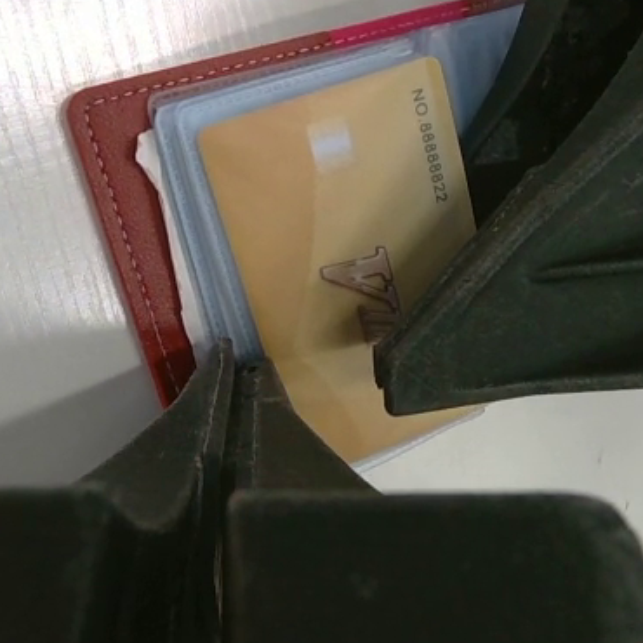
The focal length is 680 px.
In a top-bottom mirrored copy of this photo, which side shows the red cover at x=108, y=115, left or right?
left

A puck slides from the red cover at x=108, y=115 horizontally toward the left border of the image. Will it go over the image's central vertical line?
no

